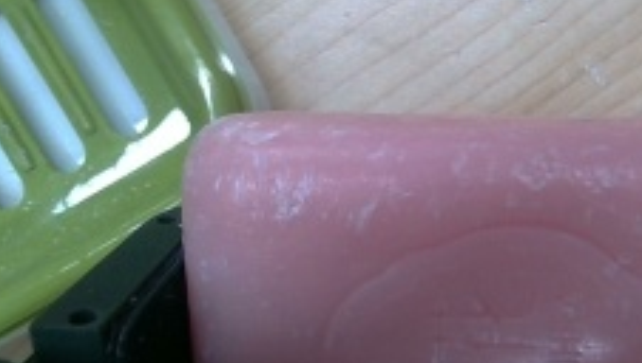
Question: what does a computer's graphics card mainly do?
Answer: renders images for the display

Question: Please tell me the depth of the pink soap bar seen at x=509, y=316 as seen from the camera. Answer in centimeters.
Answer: 6.8 centimeters.

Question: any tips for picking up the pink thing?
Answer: grip it gently but firmly by the sides, it may be slippery

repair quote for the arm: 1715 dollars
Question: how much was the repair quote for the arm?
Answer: 1715 dollars

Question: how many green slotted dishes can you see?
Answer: just one

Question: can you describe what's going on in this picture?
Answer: a pink, rounded block that looks like a bar of soap fills much of the view, with whitish marks on its surface and a curved outline pressed into it. a shiny green dish with slots sits at the upper left, and a dark gripper part pokes in at the lower left. it's all on a pale wooden surface.

